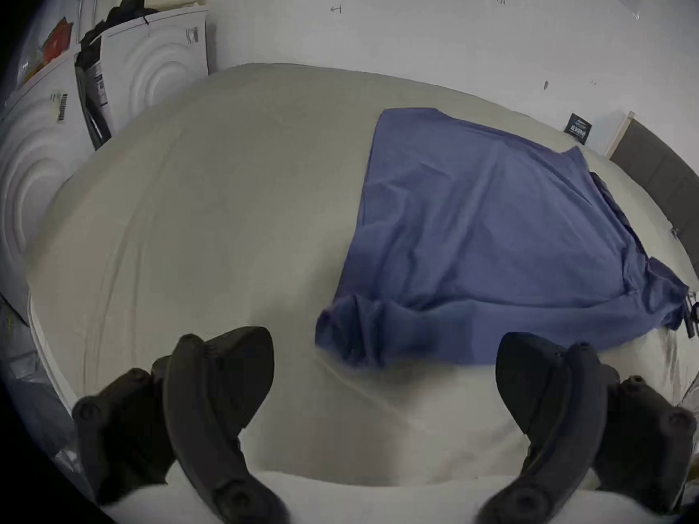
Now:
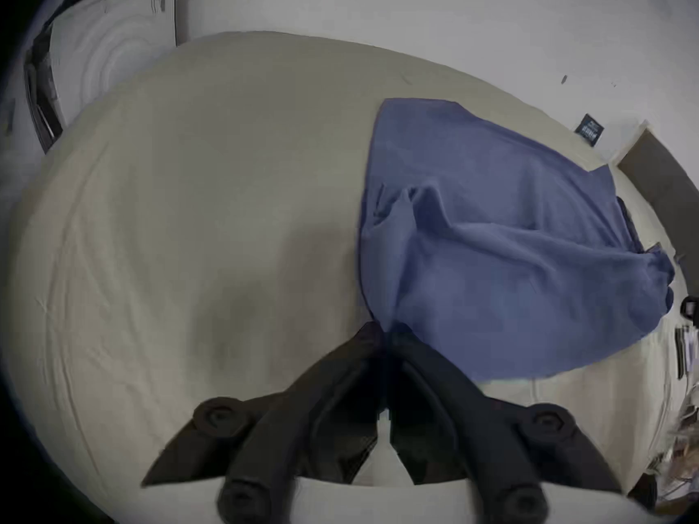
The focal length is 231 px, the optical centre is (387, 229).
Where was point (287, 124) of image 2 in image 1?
[320, 124]
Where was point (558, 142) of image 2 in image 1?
[535, 136]
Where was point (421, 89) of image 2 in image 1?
[411, 103]
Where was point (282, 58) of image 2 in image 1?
[307, 85]
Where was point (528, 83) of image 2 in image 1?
[513, 92]
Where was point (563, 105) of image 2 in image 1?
[548, 108]
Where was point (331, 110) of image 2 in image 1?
[347, 116]
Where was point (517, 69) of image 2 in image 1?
[501, 80]
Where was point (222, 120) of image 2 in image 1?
[277, 121]
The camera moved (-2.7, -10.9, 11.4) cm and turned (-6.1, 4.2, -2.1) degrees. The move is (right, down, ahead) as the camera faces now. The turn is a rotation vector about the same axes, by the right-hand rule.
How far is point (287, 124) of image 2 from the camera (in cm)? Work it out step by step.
In image 1: (320, 124)
Lens distortion: too large to triangulate
Estimated depth ≈ 20.5 cm
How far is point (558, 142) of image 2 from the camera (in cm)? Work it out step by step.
In image 1: (535, 136)
Lens distortion: too large to triangulate
Estimated depth ≈ 48.9 cm
